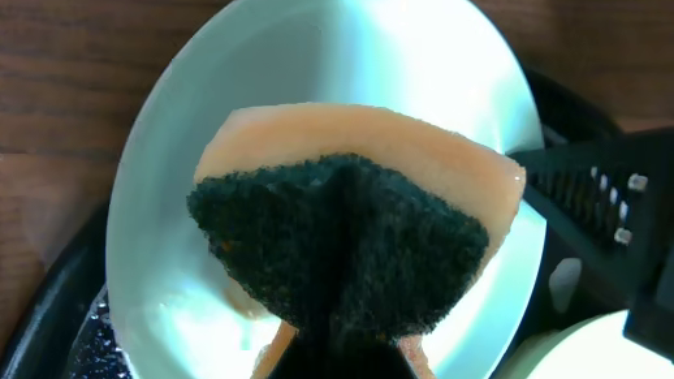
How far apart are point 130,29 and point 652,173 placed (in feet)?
0.637

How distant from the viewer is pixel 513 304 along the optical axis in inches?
8.05

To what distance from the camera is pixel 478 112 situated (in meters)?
0.199

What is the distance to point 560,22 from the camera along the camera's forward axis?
23.5 cm

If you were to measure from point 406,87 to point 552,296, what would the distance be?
0.134 metres

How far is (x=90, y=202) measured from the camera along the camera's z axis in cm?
16.3

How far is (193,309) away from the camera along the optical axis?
159 millimetres

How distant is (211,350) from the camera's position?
163 mm

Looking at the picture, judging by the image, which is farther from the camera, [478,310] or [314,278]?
[478,310]

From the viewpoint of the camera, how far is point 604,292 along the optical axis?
0.230m

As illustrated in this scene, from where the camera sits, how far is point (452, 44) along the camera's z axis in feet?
0.601

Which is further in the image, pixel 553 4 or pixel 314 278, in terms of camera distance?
pixel 553 4

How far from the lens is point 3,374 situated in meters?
0.137

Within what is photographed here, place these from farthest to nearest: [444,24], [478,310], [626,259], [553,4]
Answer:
[553,4] → [478,310] → [444,24] → [626,259]

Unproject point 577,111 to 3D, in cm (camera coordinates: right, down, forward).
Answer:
(12.9, -4.2, 22.4)

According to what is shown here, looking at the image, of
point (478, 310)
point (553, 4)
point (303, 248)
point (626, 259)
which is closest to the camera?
point (303, 248)

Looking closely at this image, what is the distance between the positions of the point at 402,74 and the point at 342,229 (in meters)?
0.131

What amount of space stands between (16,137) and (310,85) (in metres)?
0.111

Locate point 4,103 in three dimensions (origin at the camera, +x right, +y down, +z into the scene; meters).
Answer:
(-0.121, -0.031, 0.153)

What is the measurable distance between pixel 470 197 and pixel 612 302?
213 millimetres

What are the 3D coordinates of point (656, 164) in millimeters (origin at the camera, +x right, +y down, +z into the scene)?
(101, -8, 131)

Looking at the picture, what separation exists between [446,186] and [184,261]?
0.115 m
